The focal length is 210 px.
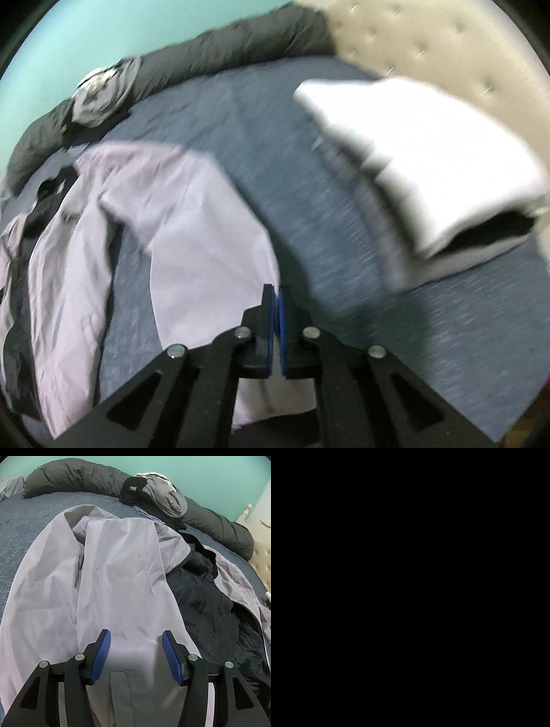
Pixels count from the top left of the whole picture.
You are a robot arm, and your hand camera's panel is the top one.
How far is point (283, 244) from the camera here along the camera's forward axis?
215mm

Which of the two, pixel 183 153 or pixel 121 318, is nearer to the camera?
pixel 121 318

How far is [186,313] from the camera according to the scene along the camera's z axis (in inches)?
6.48

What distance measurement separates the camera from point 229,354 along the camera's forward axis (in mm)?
62

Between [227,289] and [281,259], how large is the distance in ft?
0.200

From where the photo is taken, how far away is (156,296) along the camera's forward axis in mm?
174

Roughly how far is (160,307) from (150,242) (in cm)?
8.6

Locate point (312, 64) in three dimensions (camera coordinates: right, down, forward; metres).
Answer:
(0.118, -0.568, 0.521)

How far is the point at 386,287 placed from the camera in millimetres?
172

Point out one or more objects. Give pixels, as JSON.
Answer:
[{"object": "padded headboard", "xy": [447, 45]}]

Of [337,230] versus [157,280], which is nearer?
[157,280]

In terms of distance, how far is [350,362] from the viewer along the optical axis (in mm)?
60

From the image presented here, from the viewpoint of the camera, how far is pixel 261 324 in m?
0.082

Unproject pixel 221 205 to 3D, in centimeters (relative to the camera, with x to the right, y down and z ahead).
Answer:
(-5.4, -3.2, 20.3)

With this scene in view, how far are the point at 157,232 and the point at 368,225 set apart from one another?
23.1 centimetres

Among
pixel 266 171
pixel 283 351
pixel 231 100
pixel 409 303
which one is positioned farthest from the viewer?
pixel 231 100

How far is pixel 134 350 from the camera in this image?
170mm

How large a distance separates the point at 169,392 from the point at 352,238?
0.659 ft
